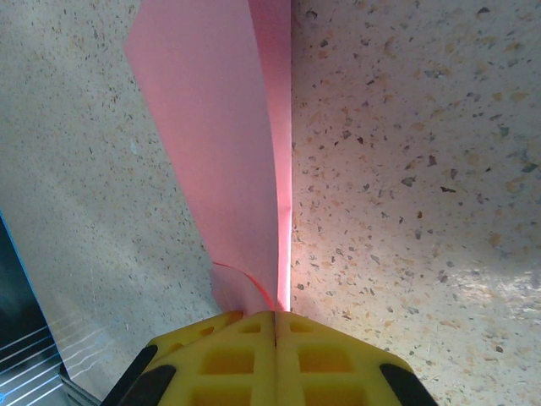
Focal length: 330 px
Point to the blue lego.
I'd need a view that shows the blue lego, and this one doesn't.

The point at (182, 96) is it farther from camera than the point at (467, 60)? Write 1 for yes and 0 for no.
1

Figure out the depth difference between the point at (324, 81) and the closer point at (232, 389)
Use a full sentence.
Behind the point at (232, 389), at a greater camera distance, sits the point at (324, 81), by 5.8 centimeters.

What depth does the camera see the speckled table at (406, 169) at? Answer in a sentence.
The camera's distance to the speckled table at (406, 169) comes out to 10.8 centimeters.

